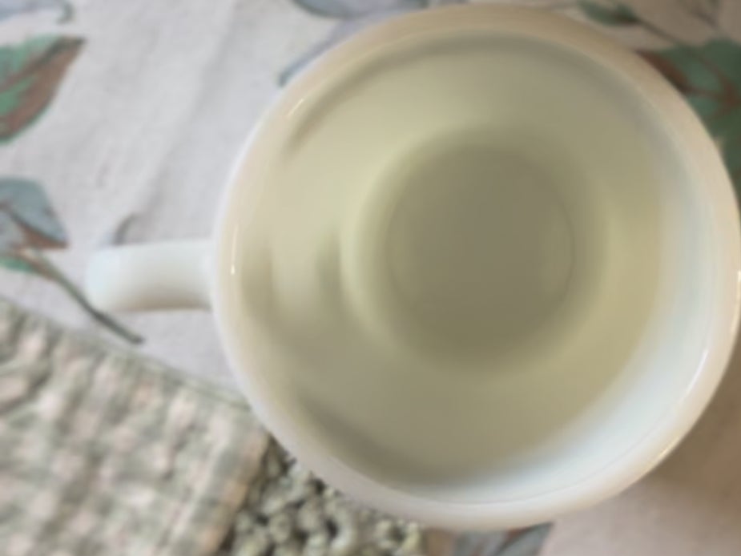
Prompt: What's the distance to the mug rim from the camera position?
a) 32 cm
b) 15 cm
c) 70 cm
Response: a

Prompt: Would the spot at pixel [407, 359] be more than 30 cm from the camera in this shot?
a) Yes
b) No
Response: a

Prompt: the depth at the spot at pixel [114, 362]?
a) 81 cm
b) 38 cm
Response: b

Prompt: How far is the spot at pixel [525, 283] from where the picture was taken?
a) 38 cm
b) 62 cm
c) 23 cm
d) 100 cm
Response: a

